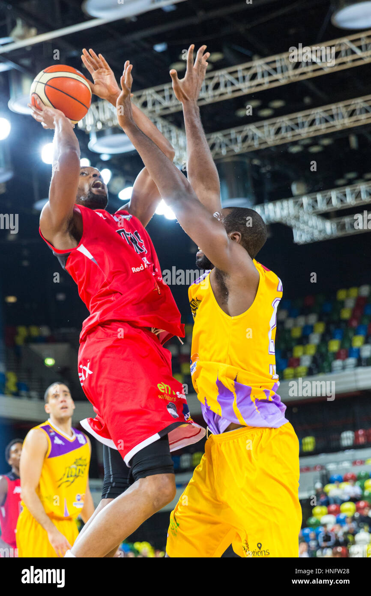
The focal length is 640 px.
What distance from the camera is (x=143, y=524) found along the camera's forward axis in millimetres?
12992

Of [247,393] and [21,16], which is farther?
[21,16]

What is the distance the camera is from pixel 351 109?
34.9 feet

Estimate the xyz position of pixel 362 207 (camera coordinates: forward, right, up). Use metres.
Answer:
(14.30, 3.97, 2.03)

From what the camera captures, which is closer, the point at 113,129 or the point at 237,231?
the point at 237,231

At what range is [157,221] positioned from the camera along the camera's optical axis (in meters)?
12.6

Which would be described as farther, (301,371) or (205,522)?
(301,371)

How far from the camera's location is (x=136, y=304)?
323 cm

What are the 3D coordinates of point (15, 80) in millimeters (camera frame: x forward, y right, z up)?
(8180, -2188, 2794)

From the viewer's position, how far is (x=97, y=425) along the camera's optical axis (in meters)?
3.14

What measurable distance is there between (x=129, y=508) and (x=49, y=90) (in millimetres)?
2252

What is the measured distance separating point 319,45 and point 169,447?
23.4ft

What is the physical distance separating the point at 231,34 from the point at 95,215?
22.4 ft

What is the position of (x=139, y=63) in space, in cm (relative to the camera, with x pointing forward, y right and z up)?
(951, -69, 350)

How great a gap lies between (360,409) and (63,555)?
11216 millimetres

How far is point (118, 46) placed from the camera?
8.90m

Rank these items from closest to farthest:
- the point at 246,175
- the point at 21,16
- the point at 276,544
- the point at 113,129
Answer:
the point at 276,544, the point at 21,16, the point at 113,129, the point at 246,175

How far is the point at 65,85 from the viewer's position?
11.8ft

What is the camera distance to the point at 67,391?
5398 mm

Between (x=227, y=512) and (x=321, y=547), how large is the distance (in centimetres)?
896

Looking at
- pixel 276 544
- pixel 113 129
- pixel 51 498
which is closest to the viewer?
pixel 276 544

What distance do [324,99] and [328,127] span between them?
0.84m
